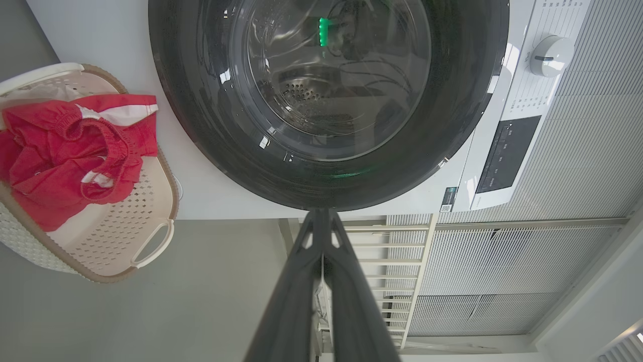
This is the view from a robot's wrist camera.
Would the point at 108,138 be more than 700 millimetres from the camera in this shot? No
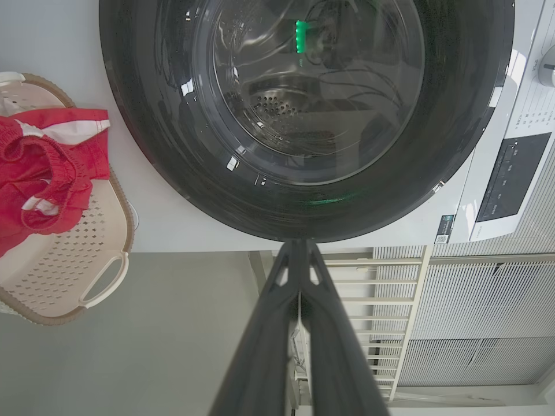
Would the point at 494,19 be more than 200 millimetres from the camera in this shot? Yes
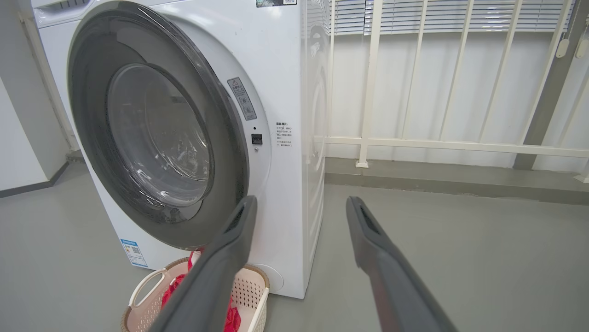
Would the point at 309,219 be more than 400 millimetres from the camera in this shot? Yes
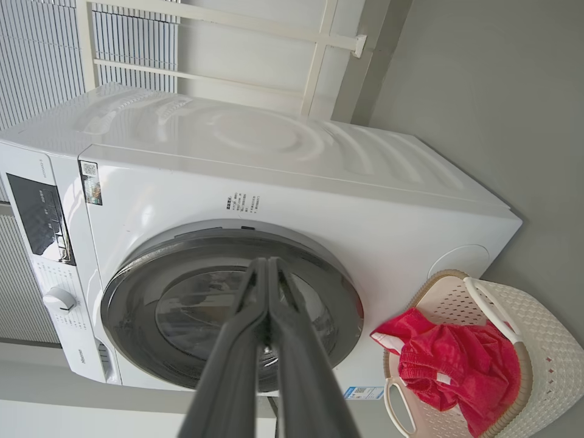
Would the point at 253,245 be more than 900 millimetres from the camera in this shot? No
